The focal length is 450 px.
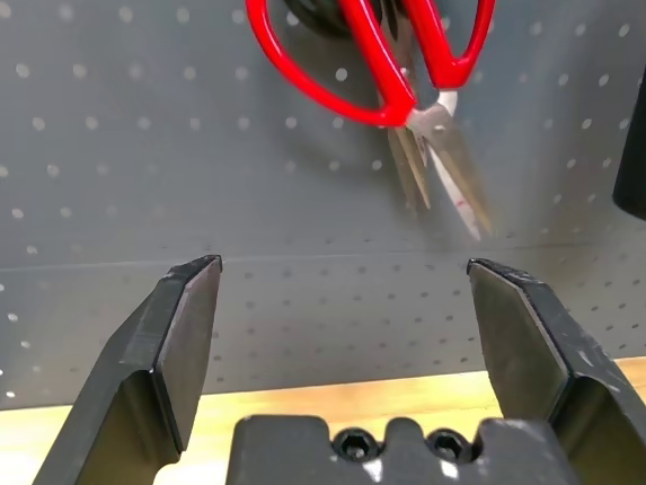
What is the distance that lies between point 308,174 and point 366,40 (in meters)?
0.088

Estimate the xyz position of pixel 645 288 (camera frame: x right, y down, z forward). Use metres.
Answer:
(0.246, 0.035, 0.340)

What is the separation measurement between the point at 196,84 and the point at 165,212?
0.072 m

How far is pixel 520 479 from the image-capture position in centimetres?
5.5

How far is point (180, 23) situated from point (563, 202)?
0.791 ft

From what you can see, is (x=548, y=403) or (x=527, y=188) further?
(x=527, y=188)

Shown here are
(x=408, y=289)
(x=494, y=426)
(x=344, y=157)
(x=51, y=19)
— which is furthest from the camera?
(x=408, y=289)

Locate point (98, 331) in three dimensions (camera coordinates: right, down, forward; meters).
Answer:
(-0.143, 0.056, 0.276)

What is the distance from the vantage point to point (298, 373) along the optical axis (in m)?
0.329

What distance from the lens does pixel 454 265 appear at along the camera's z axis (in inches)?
11.62

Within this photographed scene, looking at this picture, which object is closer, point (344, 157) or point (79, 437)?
point (79, 437)

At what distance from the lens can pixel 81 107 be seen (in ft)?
0.664

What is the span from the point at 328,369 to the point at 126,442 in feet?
0.878

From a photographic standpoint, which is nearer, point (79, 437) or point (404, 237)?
point (79, 437)

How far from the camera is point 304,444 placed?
0.196 feet

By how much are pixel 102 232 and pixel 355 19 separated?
6.74 inches

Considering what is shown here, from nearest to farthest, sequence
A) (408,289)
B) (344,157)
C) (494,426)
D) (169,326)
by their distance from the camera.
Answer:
(494,426)
(169,326)
(344,157)
(408,289)

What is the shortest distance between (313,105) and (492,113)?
9.7cm

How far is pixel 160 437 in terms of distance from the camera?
0.084 metres

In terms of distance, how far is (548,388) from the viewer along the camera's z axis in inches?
3.27

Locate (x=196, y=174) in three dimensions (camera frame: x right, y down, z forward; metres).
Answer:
(-0.066, -0.036, 0.230)

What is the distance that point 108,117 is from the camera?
0.678ft

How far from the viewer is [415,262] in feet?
0.944
